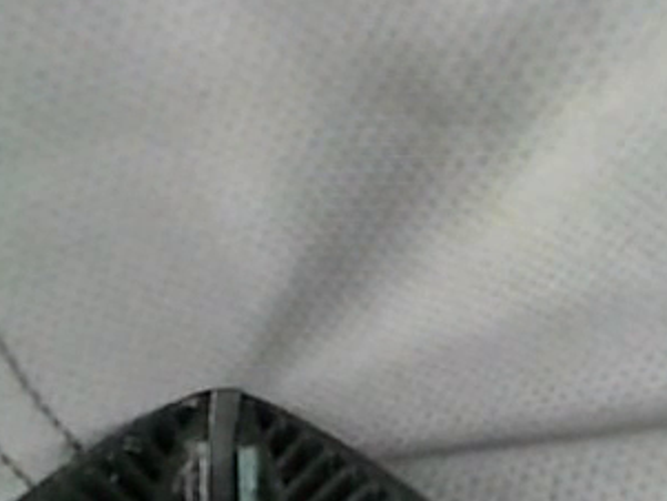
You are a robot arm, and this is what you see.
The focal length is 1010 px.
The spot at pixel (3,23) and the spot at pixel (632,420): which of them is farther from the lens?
spot at pixel (632,420)

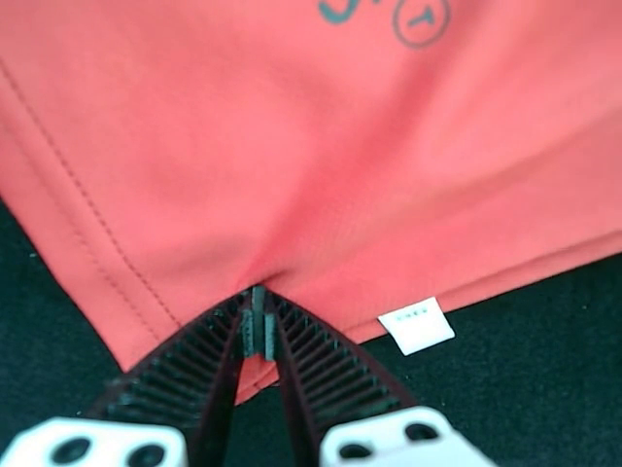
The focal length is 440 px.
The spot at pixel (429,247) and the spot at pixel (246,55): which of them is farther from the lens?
spot at pixel (429,247)

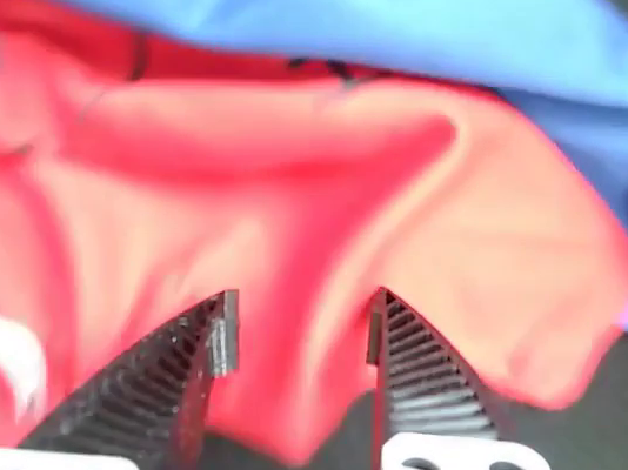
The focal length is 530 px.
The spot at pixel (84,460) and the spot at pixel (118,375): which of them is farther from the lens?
spot at pixel (118,375)

